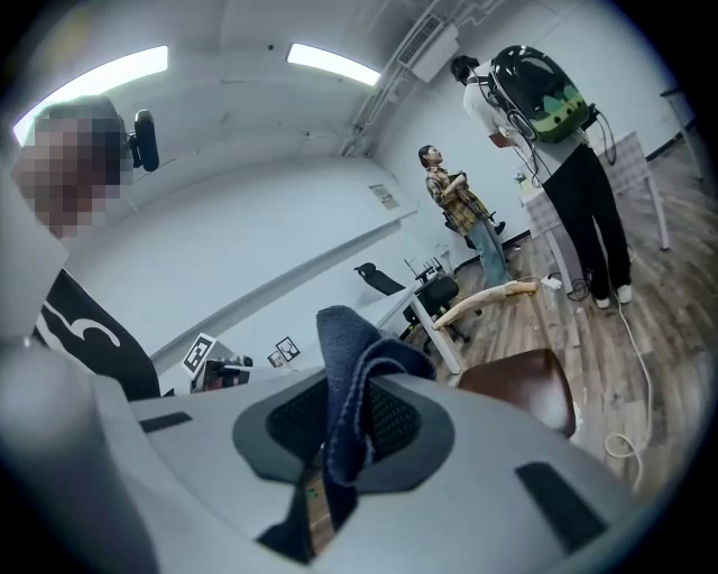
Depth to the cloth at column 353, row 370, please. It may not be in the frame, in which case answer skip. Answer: The distance between the lens and the cloth at column 353, row 370 is 8.5 cm.
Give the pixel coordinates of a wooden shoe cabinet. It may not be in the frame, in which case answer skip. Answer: skip
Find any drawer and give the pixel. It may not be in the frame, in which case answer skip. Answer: skip
